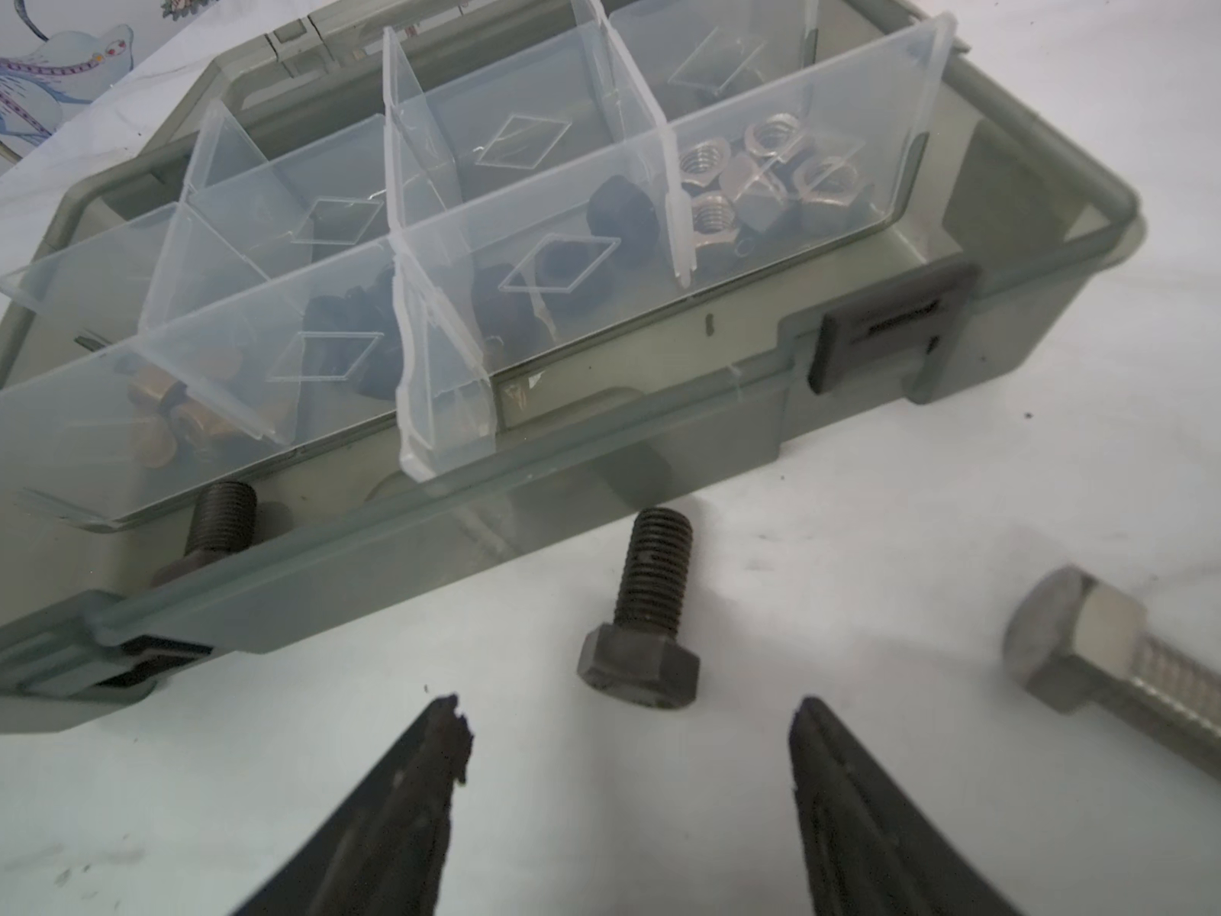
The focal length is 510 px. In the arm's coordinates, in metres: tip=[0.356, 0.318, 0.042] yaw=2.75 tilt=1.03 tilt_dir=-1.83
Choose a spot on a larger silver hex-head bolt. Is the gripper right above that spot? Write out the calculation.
Larger silver hex-head bolt: pixel (1084, 653)
Where the gripper would land: (643, 733)
Offset right in the image ≈ 0.083 m
Offset up in the image ≈ 0.009 m
Image right, in the arm's axes = (cos(yaw), sin(yaw)) = (cos(2.75), sin(2.75)) = (-0.924, 0.382)
Image up, in the arm's axes = (-sin(yaw), cos(yaw)) = (-0.382, -0.924)
Move = offset right * image right + offset up * image up = 0.083 * (-0.924, 0.382) + 0.009 * (-0.382, -0.924) = (-0.080, 0.023) m
New position = tip + move = (0.356, 0.318) + (-0.080, 0.023) = (0.276, 0.341) m
Length of the move = sqrt((-0.080)^2 + 0.023^2) = 0.083 m
Lined up (within 0.02 m)? 0.083 >= 0.02, so no
